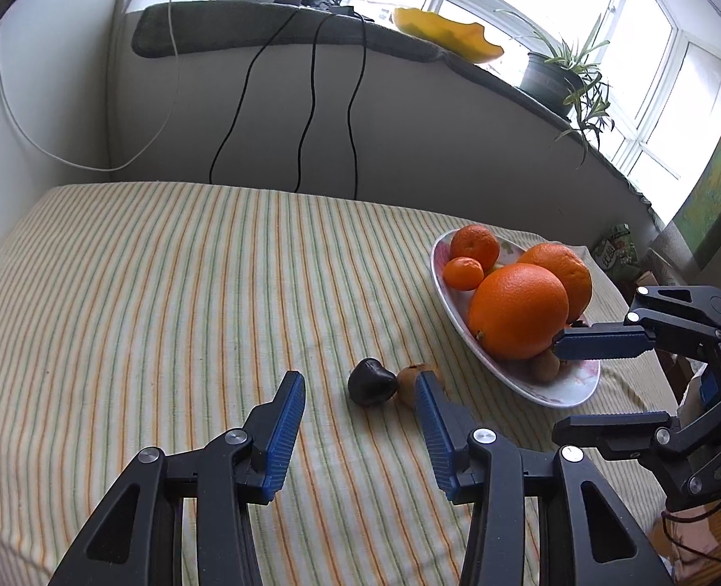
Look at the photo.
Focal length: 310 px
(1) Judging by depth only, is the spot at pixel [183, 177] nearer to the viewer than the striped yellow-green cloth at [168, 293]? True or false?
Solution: false
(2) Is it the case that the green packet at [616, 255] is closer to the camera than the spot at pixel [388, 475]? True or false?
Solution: false
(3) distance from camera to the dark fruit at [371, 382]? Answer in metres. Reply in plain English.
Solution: Looking through the camera, the dark fruit at [371, 382] is about 0.151 m away.
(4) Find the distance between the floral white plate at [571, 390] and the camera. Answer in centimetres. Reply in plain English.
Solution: The floral white plate at [571, 390] appears at a camera distance of 17.7 cm.
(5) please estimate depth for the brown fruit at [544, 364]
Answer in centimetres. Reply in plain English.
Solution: Seen from the camera, the brown fruit at [544, 364] lies at a depth of 18.4 cm.
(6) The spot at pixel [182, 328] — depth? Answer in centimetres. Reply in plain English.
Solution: From the viewpoint of this photo, the spot at pixel [182, 328] is 15.4 cm away.
